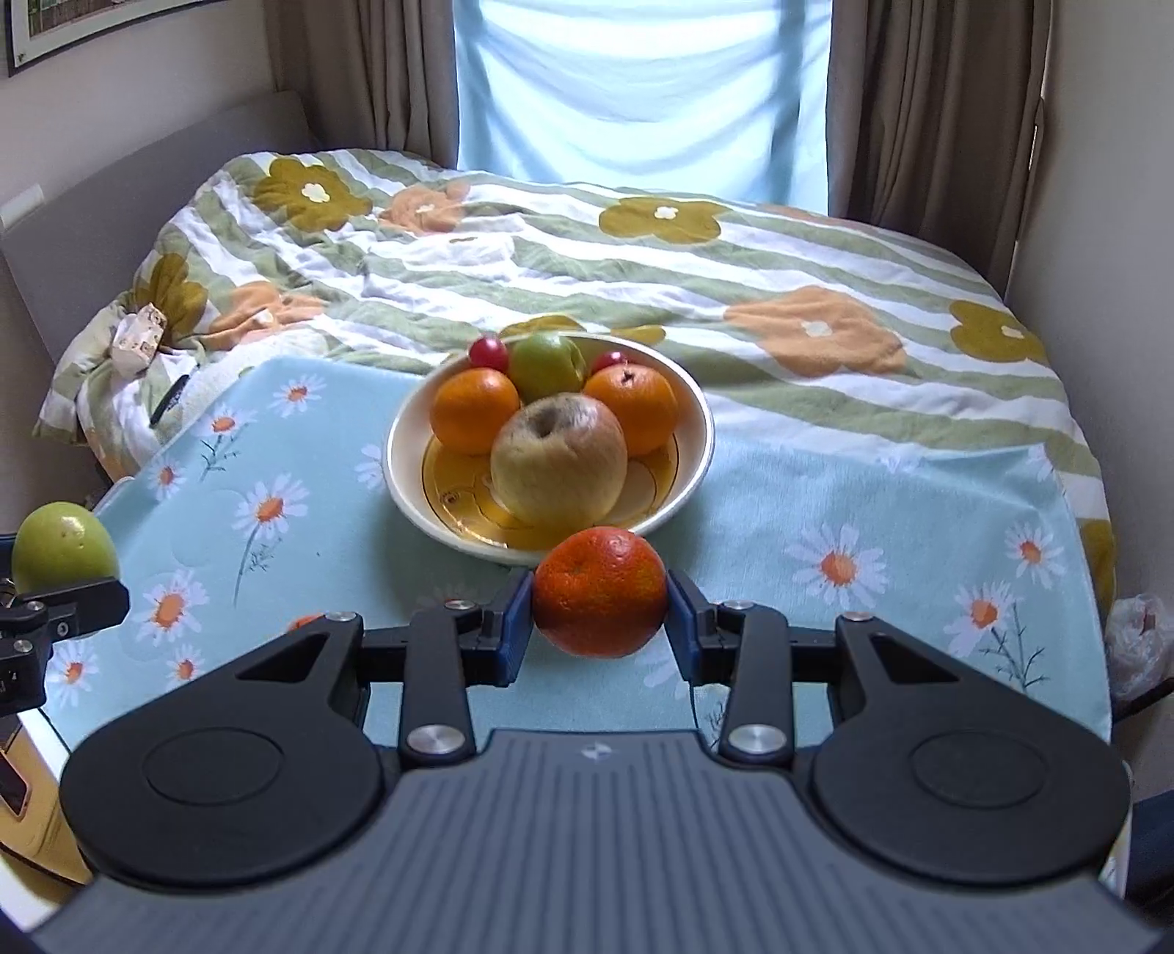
Guess how far the mandarin seen at (475,402) is from the lens. Give it in cm. Just the number.
=> 32.5
How wide do my fingers need to spread to hold the reddish orange seen at (601,588)? Give it in cm. Just the number.
=> 3.2
distance camera the reddish orange seen at (601,588)
Give it in cm. Just the number.
=> 12.3
Give an estimate of the distance between the mandarin seen at (475,402) and the white bowl seen at (409,435). Give it in cm. Just the number.
=> 5.5
